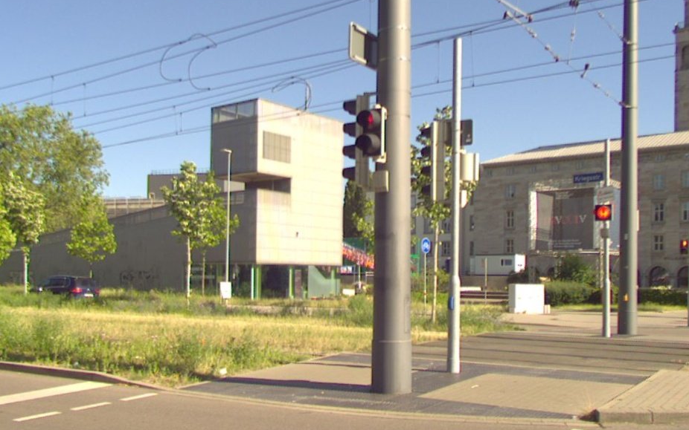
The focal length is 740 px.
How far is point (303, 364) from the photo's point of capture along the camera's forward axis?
1136 centimetres

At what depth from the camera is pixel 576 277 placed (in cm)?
5338

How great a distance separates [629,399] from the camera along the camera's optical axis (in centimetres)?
757

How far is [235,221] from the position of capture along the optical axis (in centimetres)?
4527

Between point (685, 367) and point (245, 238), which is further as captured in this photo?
point (245, 238)

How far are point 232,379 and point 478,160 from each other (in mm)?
4521

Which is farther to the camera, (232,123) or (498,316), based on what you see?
(232,123)

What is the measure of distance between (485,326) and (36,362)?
11.3 meters

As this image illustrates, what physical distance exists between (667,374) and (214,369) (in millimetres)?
6224

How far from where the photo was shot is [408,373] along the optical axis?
27.7 feet

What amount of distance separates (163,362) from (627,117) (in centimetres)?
1426

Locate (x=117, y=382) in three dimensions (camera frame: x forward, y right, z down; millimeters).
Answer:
(9418, -2957, 2121)

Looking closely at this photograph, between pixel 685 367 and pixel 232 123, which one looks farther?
pixel 232 123

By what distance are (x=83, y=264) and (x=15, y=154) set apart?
75.0 ft

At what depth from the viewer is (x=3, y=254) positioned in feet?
193

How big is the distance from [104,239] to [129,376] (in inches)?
1725

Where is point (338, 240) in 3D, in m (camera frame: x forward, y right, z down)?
(56.64, -0.52, 1.89)

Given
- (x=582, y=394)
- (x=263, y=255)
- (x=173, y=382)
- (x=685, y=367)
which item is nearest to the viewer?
(x=582, y=394)

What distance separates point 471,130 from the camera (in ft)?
34.1

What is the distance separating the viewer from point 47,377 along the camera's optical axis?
10.3 metres

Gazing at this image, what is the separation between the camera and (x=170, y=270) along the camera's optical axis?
54530mm

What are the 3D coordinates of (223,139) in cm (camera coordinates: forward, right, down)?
(5193, -848, -513)

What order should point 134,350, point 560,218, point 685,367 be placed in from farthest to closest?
point 560,218 → point 134,350 → point 685,367
